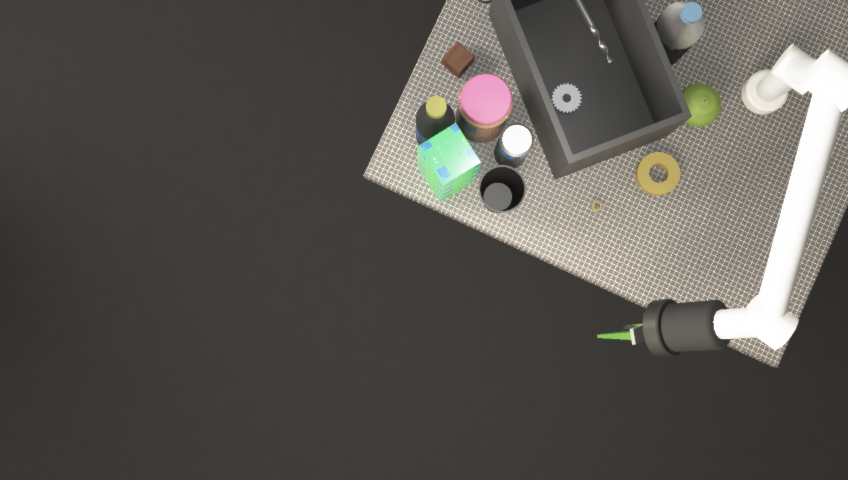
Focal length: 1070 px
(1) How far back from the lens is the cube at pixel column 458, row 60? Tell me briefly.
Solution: The camera is 1.74 m from the cube at pixel column 458, row 60.
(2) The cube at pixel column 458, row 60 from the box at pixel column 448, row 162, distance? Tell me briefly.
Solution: Roughly 0.25 m.
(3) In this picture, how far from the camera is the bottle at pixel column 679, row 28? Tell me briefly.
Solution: It's roughly 1.62 m from the lens.
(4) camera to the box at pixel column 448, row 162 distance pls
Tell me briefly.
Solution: I'd estimate 1.57 m.
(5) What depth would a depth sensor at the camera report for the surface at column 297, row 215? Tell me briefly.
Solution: About 2.51 m.
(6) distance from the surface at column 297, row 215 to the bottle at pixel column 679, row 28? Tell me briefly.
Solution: Approximately 1.16 m.
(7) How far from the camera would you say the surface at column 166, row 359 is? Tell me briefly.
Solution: The surface at column 166, row 359 sits about 2.48 m away.
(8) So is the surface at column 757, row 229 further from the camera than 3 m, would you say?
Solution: no
